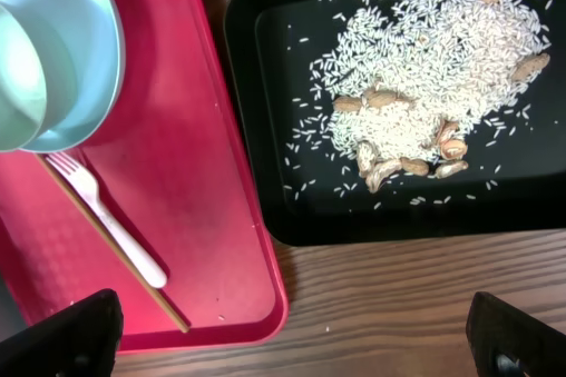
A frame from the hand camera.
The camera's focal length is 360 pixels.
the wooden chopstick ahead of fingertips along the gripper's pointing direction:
224 mm.
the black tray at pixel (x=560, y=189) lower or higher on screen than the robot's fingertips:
Higher.
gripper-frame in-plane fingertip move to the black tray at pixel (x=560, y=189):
Right by 196 mm, then down by 48 mm.
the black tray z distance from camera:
265 mm.
